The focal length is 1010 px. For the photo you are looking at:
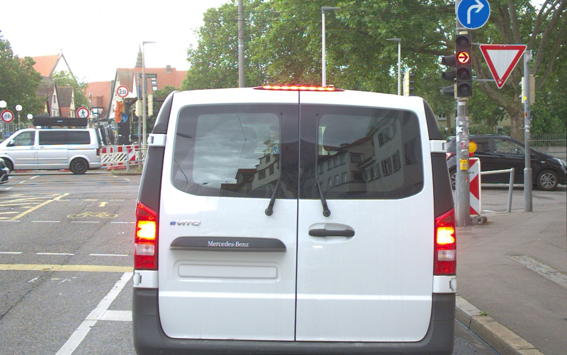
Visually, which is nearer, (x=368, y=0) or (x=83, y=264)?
(x=83, y=264)

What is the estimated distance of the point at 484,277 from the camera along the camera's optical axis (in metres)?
11.2

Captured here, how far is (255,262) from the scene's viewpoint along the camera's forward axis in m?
5.43

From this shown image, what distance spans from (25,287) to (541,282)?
5577 millimetres

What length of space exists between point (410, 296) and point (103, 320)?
4174 millimetres

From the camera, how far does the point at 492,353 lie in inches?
309

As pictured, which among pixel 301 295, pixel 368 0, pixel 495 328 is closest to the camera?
pixel 301 295

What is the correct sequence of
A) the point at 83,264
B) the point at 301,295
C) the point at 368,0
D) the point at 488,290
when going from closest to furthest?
the point at 301,295
the point at 488,290
the point at 83,264
the point at 368,0

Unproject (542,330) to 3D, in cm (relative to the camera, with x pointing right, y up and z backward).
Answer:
(209, -124, -813)

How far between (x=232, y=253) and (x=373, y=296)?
80 cm

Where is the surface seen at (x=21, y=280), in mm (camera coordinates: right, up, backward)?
(-2886, -1175, -11229)

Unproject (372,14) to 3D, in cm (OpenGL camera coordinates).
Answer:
(440, 766, -4909)

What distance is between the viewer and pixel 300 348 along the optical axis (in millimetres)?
5459

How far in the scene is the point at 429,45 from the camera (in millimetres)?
48770

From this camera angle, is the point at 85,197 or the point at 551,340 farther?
the point at 85,197

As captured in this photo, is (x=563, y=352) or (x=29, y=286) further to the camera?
(x=29, y=286)

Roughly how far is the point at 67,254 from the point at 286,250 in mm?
8585

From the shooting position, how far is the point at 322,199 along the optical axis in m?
5.42

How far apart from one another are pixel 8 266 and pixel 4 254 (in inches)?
49.0

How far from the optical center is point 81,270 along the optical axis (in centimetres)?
1190

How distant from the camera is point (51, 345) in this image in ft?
25.5

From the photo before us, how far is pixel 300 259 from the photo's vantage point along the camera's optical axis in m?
5.46

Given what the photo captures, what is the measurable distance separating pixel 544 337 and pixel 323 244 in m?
3.23
